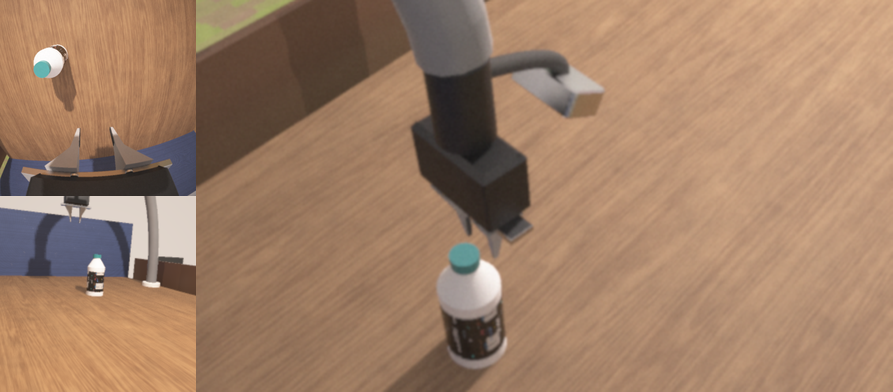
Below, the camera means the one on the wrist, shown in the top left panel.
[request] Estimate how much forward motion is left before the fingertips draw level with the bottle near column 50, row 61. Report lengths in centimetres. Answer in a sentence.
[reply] The bottle near column 50, row 61 lies ahead of the gripper tips, along the gripper axis, by 13.1 centimetres.
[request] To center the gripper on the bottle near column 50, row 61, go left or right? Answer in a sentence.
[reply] Horizontally, the bottle near column 50, row 61 is offset from the gripper to the left.
